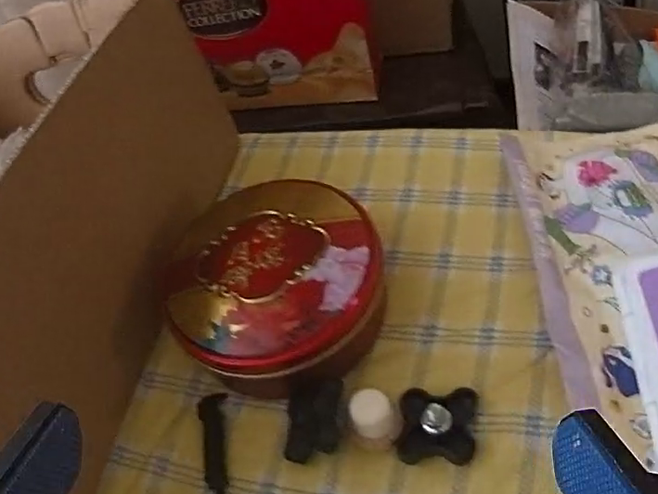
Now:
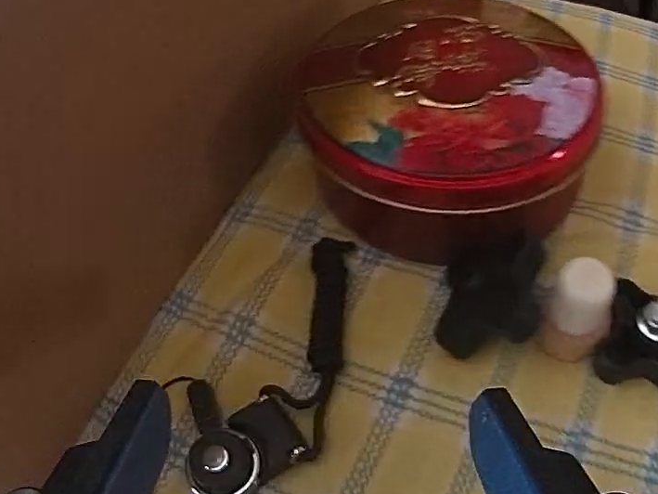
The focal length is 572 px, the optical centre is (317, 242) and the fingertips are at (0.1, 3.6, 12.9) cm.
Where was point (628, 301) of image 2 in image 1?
[415, 406]
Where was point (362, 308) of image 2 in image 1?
[236, 439]
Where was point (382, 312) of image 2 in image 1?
[250, 440]
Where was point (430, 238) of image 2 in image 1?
[267, 387]
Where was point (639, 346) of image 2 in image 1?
[424, 438]
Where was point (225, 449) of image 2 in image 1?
out of view
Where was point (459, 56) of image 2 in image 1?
[266, 252]
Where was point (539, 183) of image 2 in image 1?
[328, 342]
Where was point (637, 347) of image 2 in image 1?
[422, 439]
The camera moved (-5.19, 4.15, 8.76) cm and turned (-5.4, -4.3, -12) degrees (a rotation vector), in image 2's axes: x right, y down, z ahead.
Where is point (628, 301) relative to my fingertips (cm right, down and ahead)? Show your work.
In image 1: (415, 406)
Lens distortion: too large to triangulate
Depth by eye: about 16.7 cm
Right of the camera: about 10.2 cm
Down from the camera: about 1.9 cm
Offset = (right, down, depth) - fingertips = (10.2, 1.9, 16.7) - (0.1, 3.6, 12.9) = (10.1, -1.7, 3.8) cm
Would the fingertips close on that exact spot? no
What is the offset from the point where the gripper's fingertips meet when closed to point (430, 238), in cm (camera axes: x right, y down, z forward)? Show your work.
In image 1: (267, 387)
Lens distortion: small
With the camera's turn undone = (267, 387) rotated by (5.4, 4.3, 12) degrees = (288, 322)
Disparity in x = 288 - 430 = -142 px
Pixels from centre = 288 - 317 = -29 px
Depth = (focal length * move right - pixels from centre * move ahead) / disparity = (572 * (-5.19) - (-29) * 8.76) / (-142) = (-2968.68 - (-254.04)) / (-142) = -2714.64 / (-142) = 19.1 cm
Right of the camera = (x - centre x) * depth / focal length = (430 - 317) * 19.1 / 572 = 3.8 cm
Down from the camera = (y - centre y) * depth / focal length = (238 - 242) * 19.1 / 572 = -0.1 cm
Offset = (right, down, depth) - fingertips = (3.8, -0.1, 19.1) - (0.1, 3.6, 12.9) = (3.7, -3.7, 6.2) cm
Would the fingertips close on that exact spot? no
